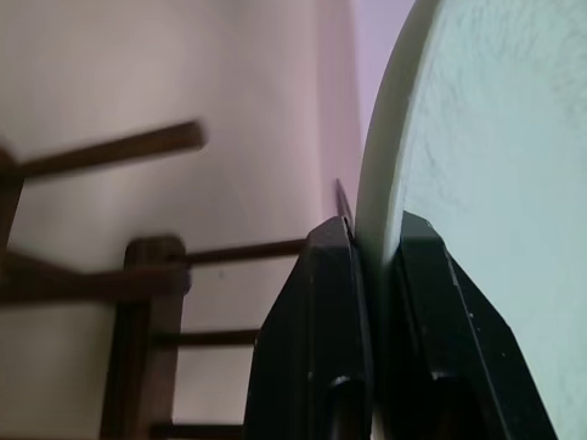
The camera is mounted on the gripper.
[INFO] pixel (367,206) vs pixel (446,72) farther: Pixel (446,72)
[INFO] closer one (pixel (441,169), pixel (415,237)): Pixel (415,237)
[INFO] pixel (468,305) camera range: 7cm
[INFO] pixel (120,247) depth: 23cm
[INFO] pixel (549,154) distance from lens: 16cm
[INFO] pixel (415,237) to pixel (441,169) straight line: 5cm
